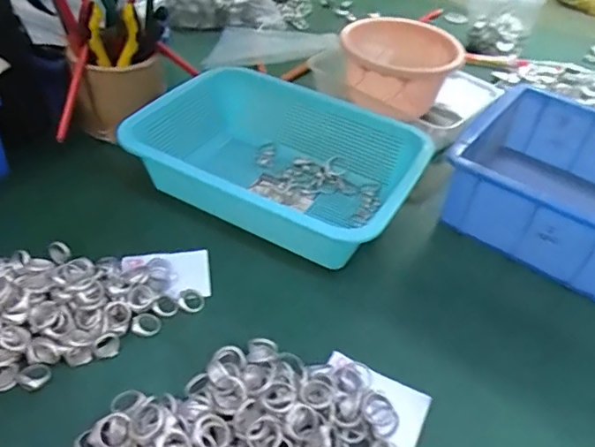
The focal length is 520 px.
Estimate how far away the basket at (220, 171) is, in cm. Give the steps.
Opposite edges: (148, 104), (395, 215)
True span: about 27.9 cm
Span in pixels = sqrt((395 - 148)^2 + (215 - 104)^2) = 271 px
Depth = focal length * true span / span in pixels = 520 * 27.9 / 271 = 53.5 cm
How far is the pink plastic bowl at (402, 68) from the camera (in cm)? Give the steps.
Opposite edges: (344, 61), (464, 61)
True span: about 15.6 cm
Span in pixels = 464 - 344 = 120 px
Depth = focal length * true span / span in pixels = 520 * 15.6 / 120 = 67.6 cm
